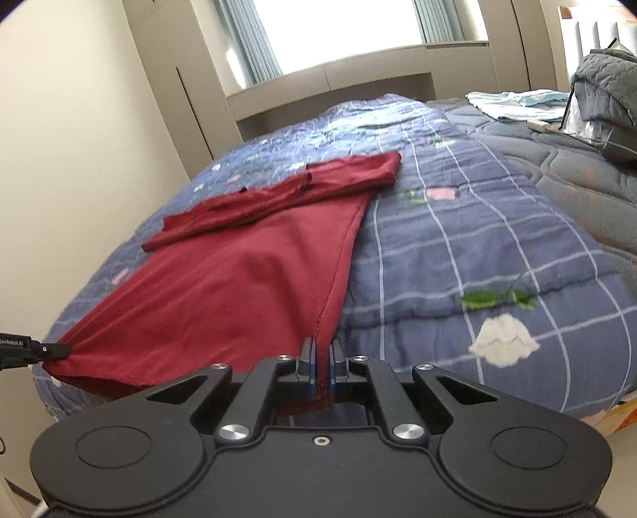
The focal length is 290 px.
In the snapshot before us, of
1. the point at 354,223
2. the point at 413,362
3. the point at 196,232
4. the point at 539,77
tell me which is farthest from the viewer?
the point at 539,77

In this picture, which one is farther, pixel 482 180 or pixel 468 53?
pixel 468 53

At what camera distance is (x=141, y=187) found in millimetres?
1608

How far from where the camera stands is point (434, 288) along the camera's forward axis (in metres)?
0.23

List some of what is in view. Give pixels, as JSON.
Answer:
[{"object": "grey padded jacket", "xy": [605, 92]}]

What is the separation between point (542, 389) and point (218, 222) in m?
0.50

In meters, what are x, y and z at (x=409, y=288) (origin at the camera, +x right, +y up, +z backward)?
(0.073, -0.012, -0.243)

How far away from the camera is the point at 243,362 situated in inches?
7.81

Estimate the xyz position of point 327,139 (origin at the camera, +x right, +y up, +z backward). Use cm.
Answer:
(1.4, 42.4, -87.2)

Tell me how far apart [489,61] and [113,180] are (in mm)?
2492

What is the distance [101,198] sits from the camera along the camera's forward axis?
1.28 m

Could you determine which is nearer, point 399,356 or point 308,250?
point 399,356

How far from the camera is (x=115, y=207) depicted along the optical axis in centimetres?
139.3

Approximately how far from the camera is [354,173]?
0.48m

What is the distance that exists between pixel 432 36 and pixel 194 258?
2.40 meters

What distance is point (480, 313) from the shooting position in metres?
0.20

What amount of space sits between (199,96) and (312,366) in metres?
2.24

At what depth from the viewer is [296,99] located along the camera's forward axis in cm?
173.2
